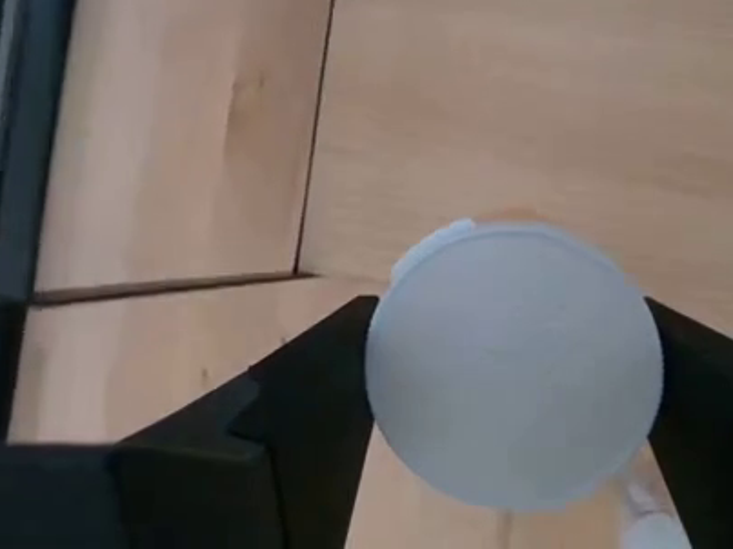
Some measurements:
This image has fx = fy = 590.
What's the camera depth reading for the white cap near (515, 364)?
a. 1.7 inches
b. 12.5 inches
c. 6.4 inches
d. 3.3 inches
Answer:
d
Estimate the white cap near (515, 364)'s real width, not how big it looks in the image.
a. 1.7 inches
b. 0.9 inches
Answer:
a
